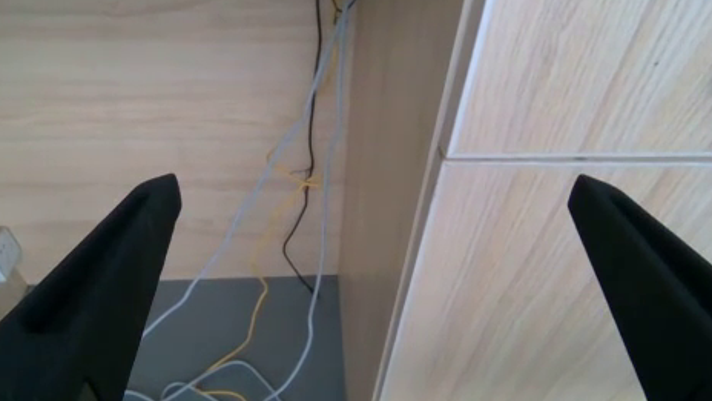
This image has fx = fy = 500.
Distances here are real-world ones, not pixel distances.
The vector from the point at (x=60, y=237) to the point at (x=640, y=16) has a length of 43.2 inches.
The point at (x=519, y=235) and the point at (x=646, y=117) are 4.8 inches apart.
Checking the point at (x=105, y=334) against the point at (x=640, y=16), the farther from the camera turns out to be the point at (x=640, y=16).
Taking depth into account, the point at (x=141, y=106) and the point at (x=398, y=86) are 21.1 inches apart.
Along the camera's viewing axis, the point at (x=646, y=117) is 14.0 inches out.
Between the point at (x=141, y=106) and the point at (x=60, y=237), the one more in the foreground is the point at (x=141, y=106).
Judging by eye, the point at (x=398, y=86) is 18.1 inches from the camera.
